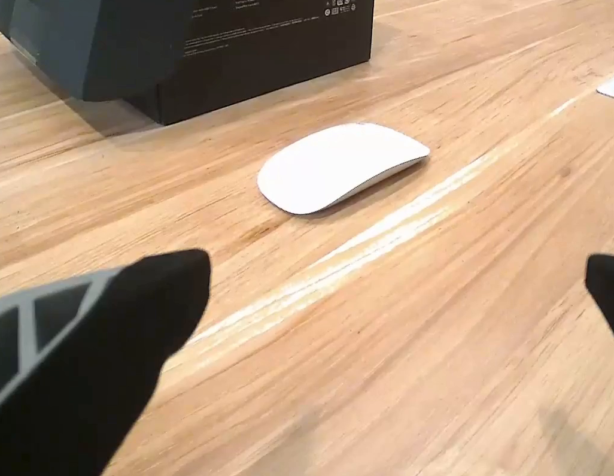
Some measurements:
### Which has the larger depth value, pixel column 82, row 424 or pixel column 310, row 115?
Pixel column 310, row 115 is farther.

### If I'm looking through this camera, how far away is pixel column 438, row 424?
Somewhere near 22.2 cm.

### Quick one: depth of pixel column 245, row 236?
Pixel column 245, row 236 sits about 31.1 cm away.

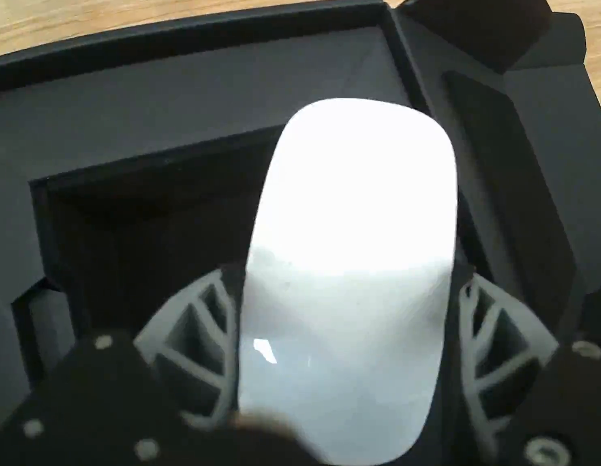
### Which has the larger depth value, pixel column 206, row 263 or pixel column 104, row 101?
Pixel column 206, row 263 is farther.

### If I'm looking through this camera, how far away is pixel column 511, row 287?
Somewhere near 17.0 cm.

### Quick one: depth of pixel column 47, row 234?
Pixel column 47, row 234 sits about 14.9 cm away.

